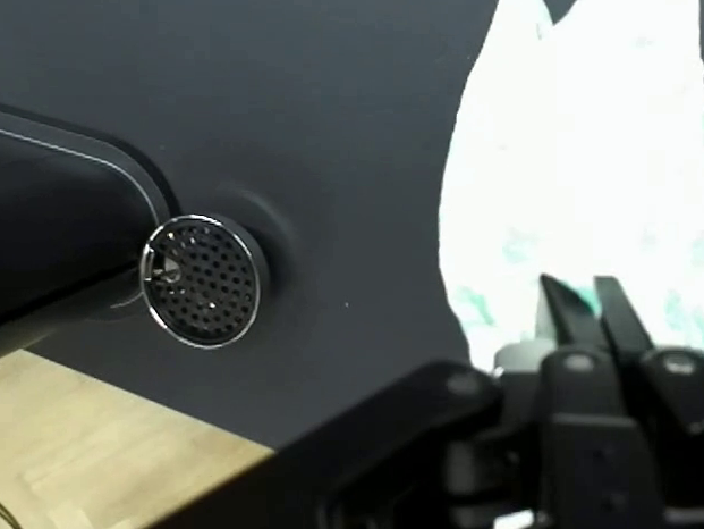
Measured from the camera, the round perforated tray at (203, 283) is 0.56 metres away.
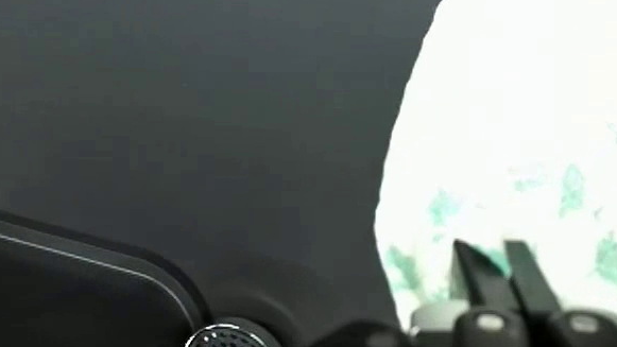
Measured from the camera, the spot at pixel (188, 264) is 0.65 metres away.
